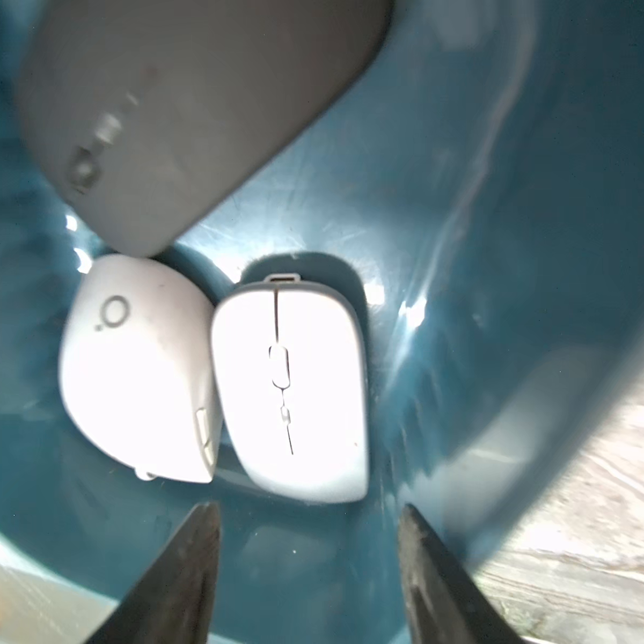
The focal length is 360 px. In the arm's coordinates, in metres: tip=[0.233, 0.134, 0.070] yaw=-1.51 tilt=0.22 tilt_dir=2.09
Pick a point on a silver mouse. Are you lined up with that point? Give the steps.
Silver mouse: at (293, 386)
Going straight down, the gripper lands at: (332, 403)
Offset right in the picture ≈ -0.015 m
Offset up in the picture ≈ 0.007 m
Picture right, in the arm's axes = (cos(yaw), sin(yaw)) = (cos(-1.51), sin(-1.51)) = (0.061, -0.998)
Picture up, in the arm's axes = (-sin(yaw), cos(yaw)) = (0.998, 0.061)
Move = offset right × picture right + offset up × picture up = -0.015 × (0.061, -0.998) + 0.007 × (0.998, 0.061) = (0.006, 0.015) m
Goal = tip + move = (0.233, 0.134) + (0.006, 0.015) = (0.239, 0.149) m
Distance to move = √(0.006² + 0.015²) = 0.016 m
Lined up (within 0.02 m)? 0.016 < 0.02, so yes
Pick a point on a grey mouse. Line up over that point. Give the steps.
Grey mouse: at (189, 102)
Going straight down, the gripper lands at: (332, 403)
Offset right in the picture ≈ -0.039 m
Offset up in the picture ≈ 0.089 m
Picture right, in the arm's axes = (cos(yaw), sin(yaw)) = (cos(-1.51), sin(-1.51)) = (0.061, -0.998)
Picture up, in the arm's axes = (-sin(yaw), cos(yaw)) = (0.998, 0.061)
Move = offset right × picture right + offset up × picture up = -0.039 × (0.061, -0.998) + 0.089 × (0.998, 0.061) = (0.086, 0.044) m
Goal = tip + move = (0.233, 0.134) + (0.086, 0.044) = (0.319, 0.178) m
Distance to move = √(0.086² + 0.044²) = 0.097 m
Lined up already (within 0.02 m)? 0.097 ≥ 0.02, so no
